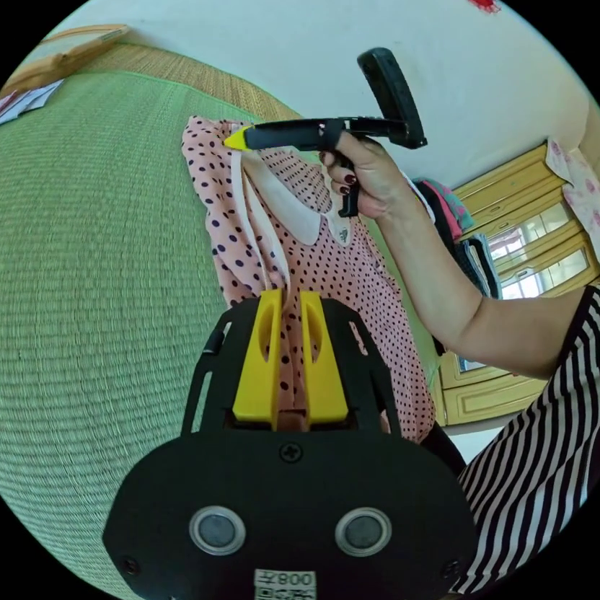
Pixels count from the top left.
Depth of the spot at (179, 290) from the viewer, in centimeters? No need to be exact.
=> That's 15 cm.
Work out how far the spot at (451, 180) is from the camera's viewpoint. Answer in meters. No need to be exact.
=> The spot at (451, 180) sits about 1.21 m away.
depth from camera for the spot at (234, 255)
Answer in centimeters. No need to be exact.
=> It's 19 cm away.
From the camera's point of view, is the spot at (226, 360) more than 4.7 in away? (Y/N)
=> N.
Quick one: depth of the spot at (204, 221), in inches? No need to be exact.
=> It's roughly 7 in from the lens.
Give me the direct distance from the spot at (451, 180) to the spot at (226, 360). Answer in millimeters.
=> Looks like 1971 mm.
